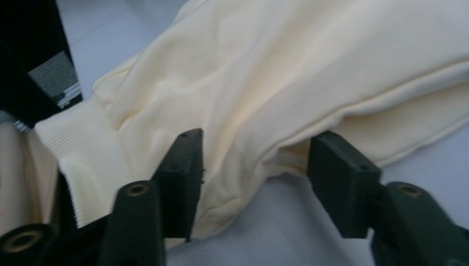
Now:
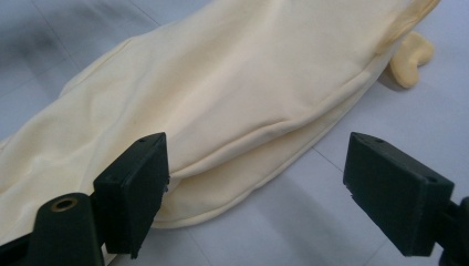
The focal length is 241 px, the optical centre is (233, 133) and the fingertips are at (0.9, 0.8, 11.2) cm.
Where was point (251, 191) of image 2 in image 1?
[417, 148]
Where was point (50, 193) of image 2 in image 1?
[179, 124]
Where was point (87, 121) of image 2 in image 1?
[215, 47]
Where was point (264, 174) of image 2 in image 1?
[437, 130]
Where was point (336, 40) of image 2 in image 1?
out of view
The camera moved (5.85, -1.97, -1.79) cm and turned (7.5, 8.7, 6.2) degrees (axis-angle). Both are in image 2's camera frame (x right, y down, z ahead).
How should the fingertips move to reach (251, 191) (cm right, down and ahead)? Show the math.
Match in image 1: (417, 148)
Lens distortion: small
Corrected for the turn = (417, 148) rotated by (-7.5, -8.7, -6.2) degrees = (368, 161)
Parallax in x = 368 - 251 = 117 px
Pixels from centre = 368 - 233 = 135 px
Depth = (focal length × move right - pixels from centre × move ahead) / parallax = (241 × 5.85 - 135 × (-1.79)) / 117 = (1409.85 - (-241.65)) / 117 = 1651.5 / 117 = 14.1 cm
Right of the camera = (x - centre x) × depth / focal length = (251 - 233) × 14.1 / 241 = 1.1 cm
Down from the camera = (y - centre y) × depth / focal length = (191 - 133) × 14.1 / 241 = 3.4 cm
From the fingertips = (right, down, depth) - fingertips = (1.1, 3.4, 14.1) - (0.9, 0.8, 11.2) = (0.2, 2.6, 2.9) cm
If I closed now, would that point be between the fingertips? no
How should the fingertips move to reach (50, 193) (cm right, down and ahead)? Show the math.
Match in image 1: (179, 124)
Lens distortion: small
Corrected for the turn = (179, 124) rotated by (-7.5, -8.7, -6.2) degrees = (140, 164)
Parallax in x = 140 - 50 = 90 px
Pixels from centre = 140 - 233 = -93 px
Depth = (focal length × move right - pixels from centre × move ahead) / parallax = (241 × 5.85 - (-93) × (-1.79)) / 90 = (1409.85 - 166.47) / 90 = 1243.38 / 90 = 13.8 cm
Right of the camera = (x - centre x) × depth / focal length = (50 - 233) × 13.8 / 241 = -10.5 cm
Down from the camera = (y - centre y) × depth / focal length = (193 - 133) × 13.8 / 241 = 3.4 cm
From the fingertips = (right, down, depth) - fingertips = (-10.5, 3.4, 13.8) - (0.9, 0.8, 11.2) = (-11.4, 2.6, 2.6) cm
If I closed now, would that point be between the fingertips? no
